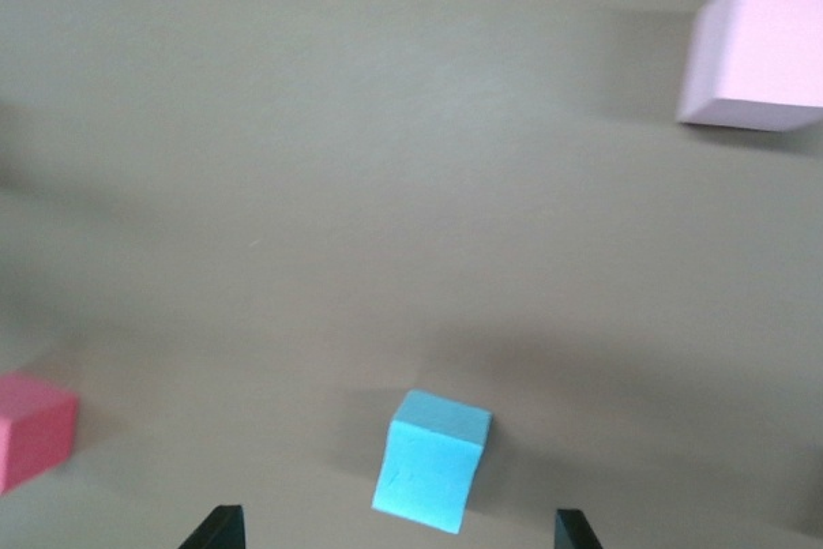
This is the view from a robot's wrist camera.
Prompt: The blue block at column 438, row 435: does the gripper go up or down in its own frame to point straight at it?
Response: down

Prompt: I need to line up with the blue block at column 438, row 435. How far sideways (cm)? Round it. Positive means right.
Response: +1

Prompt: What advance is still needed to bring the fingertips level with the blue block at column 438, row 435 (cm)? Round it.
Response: 15

